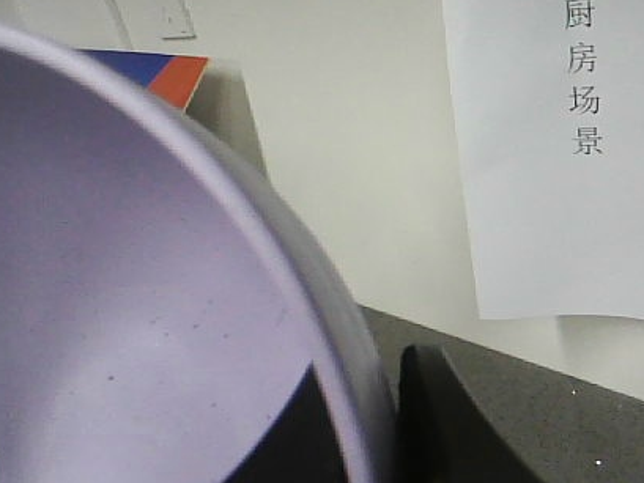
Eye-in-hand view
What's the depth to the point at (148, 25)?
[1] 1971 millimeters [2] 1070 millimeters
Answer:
[2]
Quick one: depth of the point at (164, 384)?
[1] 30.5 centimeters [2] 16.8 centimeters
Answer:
[2]
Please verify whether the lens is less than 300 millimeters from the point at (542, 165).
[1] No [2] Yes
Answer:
[1]
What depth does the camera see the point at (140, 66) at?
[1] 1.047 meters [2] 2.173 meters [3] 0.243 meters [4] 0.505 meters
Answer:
[1]
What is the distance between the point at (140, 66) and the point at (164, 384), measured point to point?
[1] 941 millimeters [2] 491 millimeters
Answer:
[1]
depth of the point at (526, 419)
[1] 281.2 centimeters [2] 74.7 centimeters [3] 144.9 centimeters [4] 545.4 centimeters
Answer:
[2]
